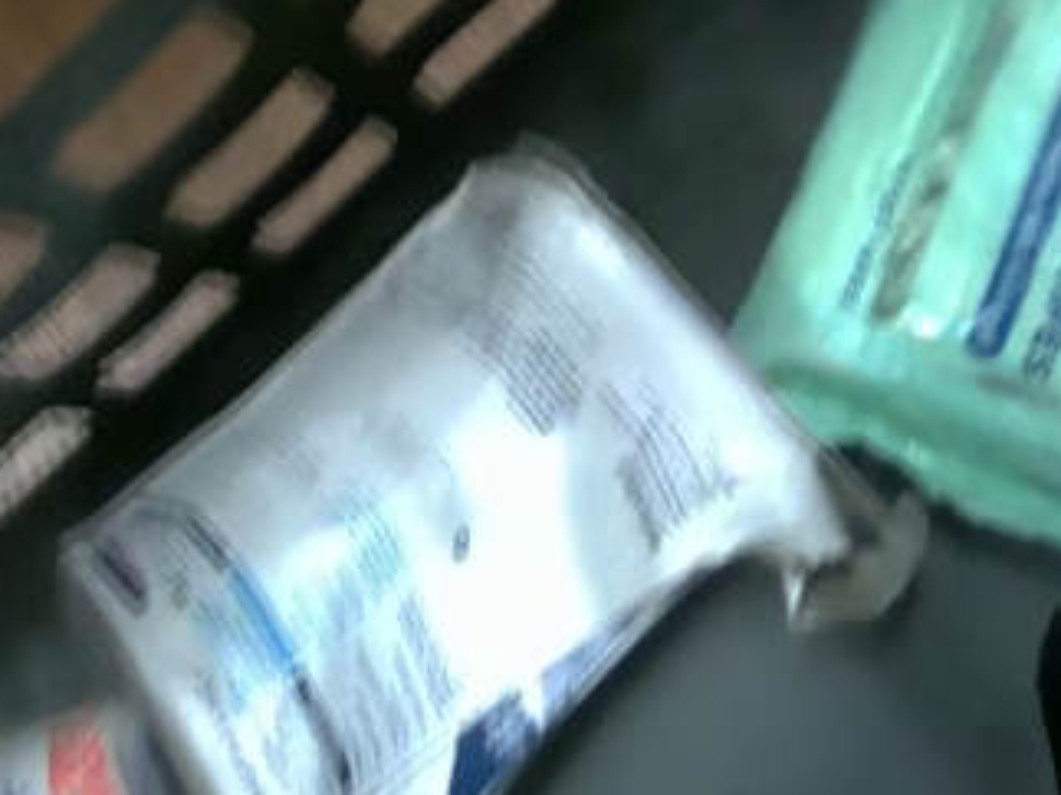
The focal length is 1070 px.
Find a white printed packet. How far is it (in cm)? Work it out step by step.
Position in the image: (474, 500)
Endpoints: (169, 749), (710, 321)
Size in pixels = √((710 - 169)² + (749 - 321)²) = 690 px
True size ≈ 10.0 cm
Distance from the camera = focal length · true size / size in pixels = 1070 · 10.0 / 690 = 15.5 cm
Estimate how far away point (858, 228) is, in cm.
14.9
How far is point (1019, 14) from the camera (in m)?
0.145
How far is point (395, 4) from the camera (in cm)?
14.8
